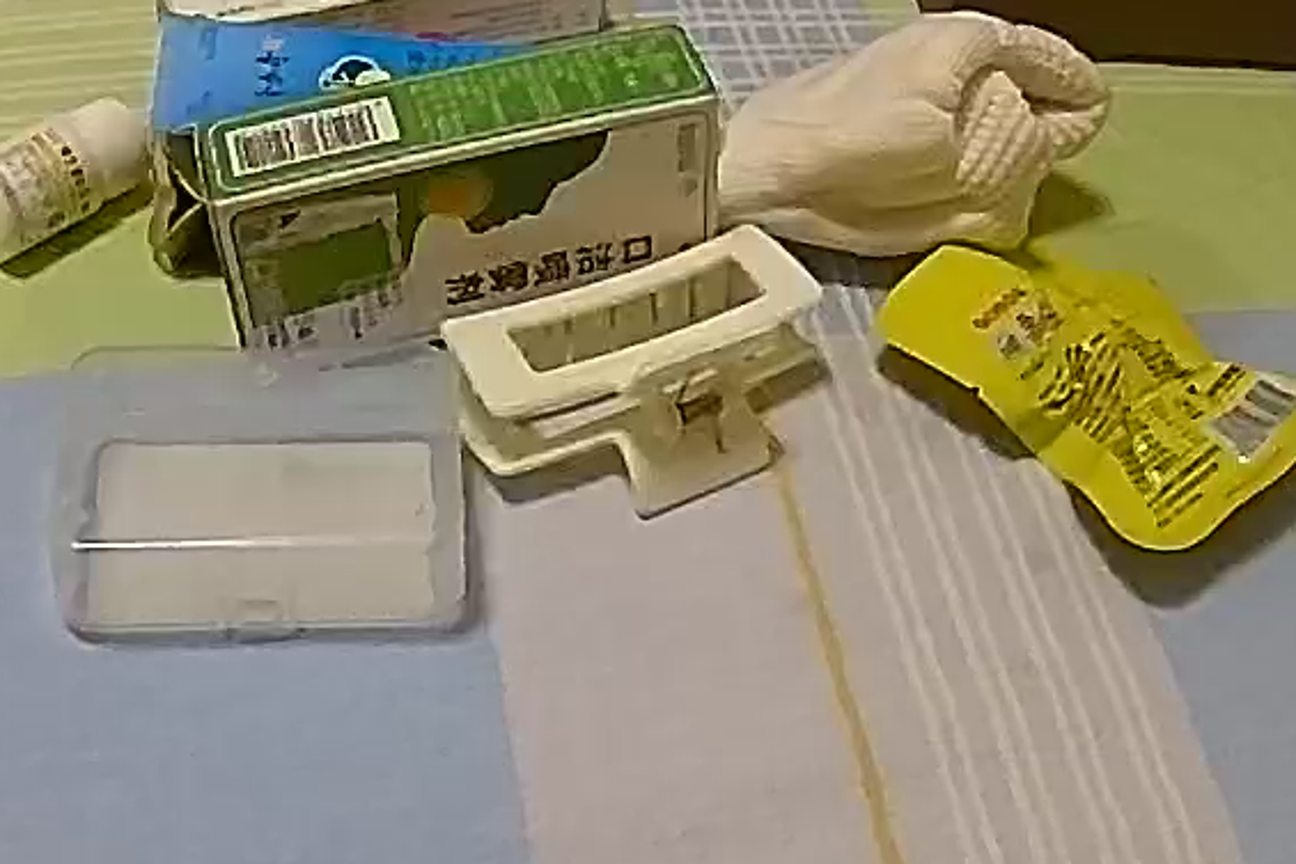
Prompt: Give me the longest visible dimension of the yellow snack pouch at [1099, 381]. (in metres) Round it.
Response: About 0.10 metres.

